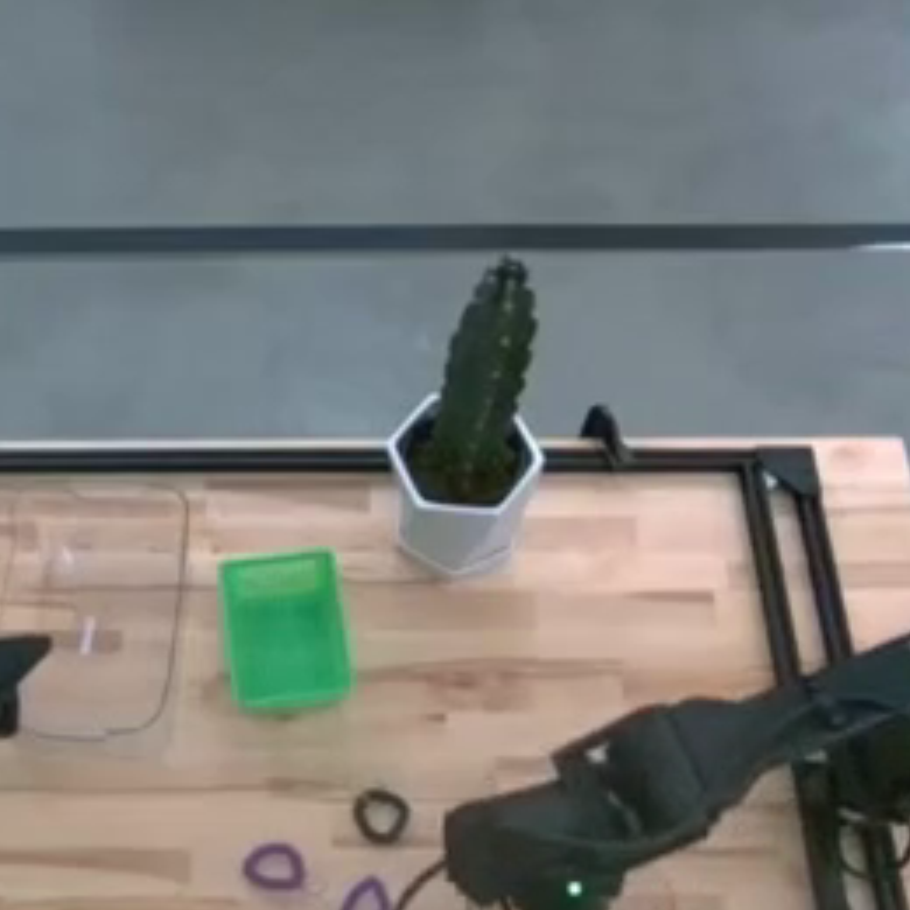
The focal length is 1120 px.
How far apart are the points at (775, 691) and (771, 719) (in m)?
0.02
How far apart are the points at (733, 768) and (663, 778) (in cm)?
3.9
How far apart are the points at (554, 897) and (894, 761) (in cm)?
32.2
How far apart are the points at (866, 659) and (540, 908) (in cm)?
26.5
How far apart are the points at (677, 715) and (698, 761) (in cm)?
2.9
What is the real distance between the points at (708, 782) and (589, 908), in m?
0.16
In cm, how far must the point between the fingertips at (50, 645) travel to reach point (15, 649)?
2.6
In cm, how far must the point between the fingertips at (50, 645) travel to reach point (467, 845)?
35.0
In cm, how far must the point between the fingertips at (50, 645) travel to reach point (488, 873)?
37.1
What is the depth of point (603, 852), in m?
0.66
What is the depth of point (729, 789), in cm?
62.5
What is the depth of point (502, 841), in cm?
65.0
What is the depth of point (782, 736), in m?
0.63
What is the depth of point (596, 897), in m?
0.73
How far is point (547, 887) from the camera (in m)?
0.74
